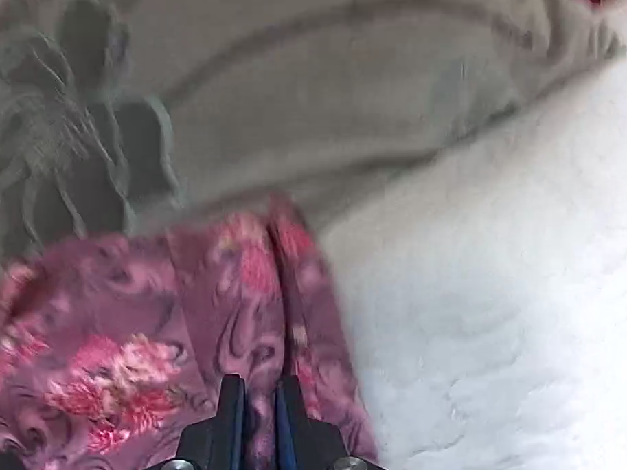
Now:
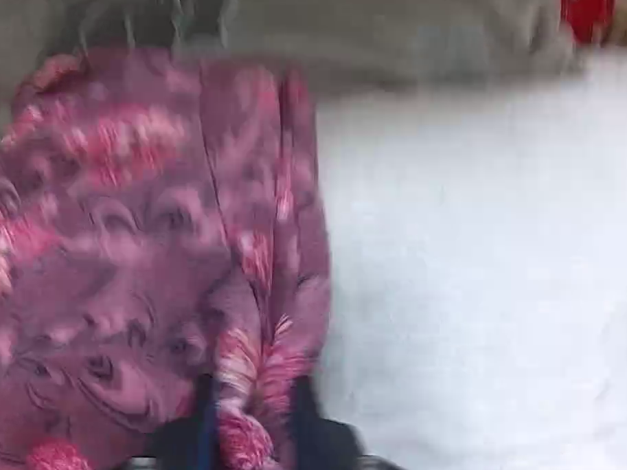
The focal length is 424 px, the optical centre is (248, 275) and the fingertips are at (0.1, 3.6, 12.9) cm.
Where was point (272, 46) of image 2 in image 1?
[240, 178]
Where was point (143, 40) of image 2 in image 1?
[92, 217]
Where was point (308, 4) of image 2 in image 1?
[260, 105]
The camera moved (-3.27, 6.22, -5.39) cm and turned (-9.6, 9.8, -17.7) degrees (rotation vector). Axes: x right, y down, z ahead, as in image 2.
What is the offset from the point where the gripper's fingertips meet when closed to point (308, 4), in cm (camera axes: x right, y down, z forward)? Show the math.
Match in image 1: (260, 105)
Lens distortion: too large to triangulate
Estimated depth ≈ 22.2 cm
Right of the camera ≈ 3.7 cm
Down from the camera ≈ -16.8 cm
Offset = (right, down, depth) - fingertips = (3.7, -16.8, 22.2) - (0.1, 3.6, 12.9) = (3.6, -20.4, 9.3) cm
Between the fingers? no
